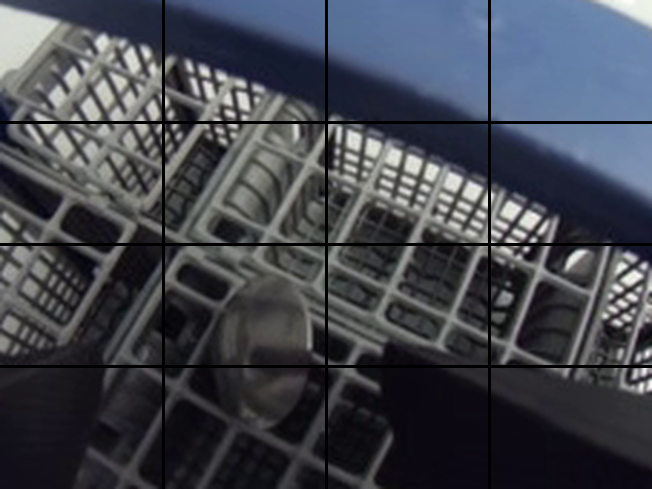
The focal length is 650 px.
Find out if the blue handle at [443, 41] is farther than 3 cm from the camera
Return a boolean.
true
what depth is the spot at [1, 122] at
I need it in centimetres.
15.1 cm
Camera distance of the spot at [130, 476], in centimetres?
12.6 cm
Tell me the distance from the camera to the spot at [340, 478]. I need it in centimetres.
12.7 cm
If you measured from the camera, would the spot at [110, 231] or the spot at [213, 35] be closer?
the spot at [213, 35]
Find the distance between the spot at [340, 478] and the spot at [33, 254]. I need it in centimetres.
8.4 cm
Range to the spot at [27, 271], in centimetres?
13.7 cm
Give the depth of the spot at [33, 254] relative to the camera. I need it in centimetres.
13.8 cm
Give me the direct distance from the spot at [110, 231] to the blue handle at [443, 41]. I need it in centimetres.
12.0 cm
